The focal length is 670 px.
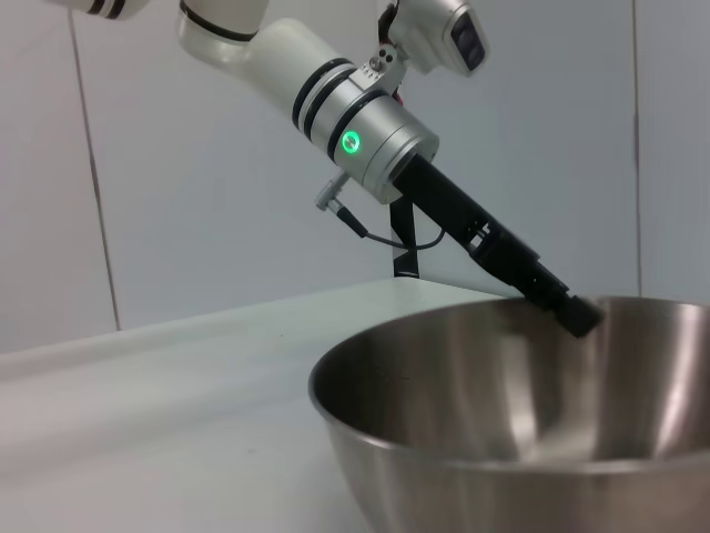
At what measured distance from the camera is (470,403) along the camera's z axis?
39.0 cm

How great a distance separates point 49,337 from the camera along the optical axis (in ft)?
2.580

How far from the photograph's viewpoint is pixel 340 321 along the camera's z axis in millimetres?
783

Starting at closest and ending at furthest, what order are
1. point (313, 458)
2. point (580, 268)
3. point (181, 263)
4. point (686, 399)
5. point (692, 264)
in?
point (686, 399)
point (313, 458)
point (692, 264)
point (580, 268)
point (181, 263)

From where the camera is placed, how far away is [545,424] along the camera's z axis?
383mm

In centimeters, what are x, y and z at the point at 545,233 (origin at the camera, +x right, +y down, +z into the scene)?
(20.2, -3.8, 74.4)

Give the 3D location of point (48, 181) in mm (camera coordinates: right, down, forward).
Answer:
(-353, -97, 762)

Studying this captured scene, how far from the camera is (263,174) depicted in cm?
88.2

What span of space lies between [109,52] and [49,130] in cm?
11.1

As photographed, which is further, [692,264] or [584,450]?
[692,264]

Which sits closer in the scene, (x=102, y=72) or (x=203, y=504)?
(x=203, y=504)

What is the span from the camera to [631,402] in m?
0.366

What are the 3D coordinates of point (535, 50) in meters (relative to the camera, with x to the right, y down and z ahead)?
(0.179, -0.226, 0.703)

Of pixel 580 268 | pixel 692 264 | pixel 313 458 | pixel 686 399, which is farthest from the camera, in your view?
pixel 580 268

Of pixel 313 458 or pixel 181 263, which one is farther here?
pixel 181 263

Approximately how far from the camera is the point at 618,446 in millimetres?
365

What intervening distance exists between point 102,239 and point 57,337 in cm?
12.5

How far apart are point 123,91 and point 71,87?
55mm

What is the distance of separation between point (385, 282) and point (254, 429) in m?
0.523

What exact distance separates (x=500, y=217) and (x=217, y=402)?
0.418 m

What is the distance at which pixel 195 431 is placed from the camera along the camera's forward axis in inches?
19.34

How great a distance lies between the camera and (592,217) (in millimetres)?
682

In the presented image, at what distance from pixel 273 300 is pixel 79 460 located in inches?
18.61
